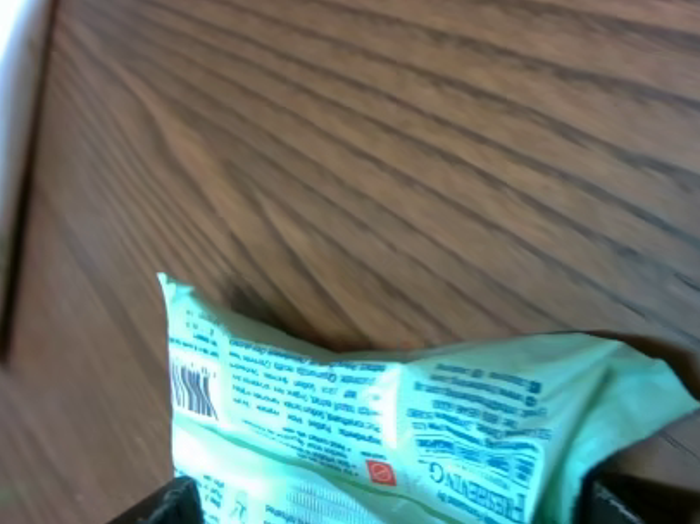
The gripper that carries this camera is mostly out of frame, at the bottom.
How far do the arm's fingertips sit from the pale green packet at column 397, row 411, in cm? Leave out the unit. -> 1.7
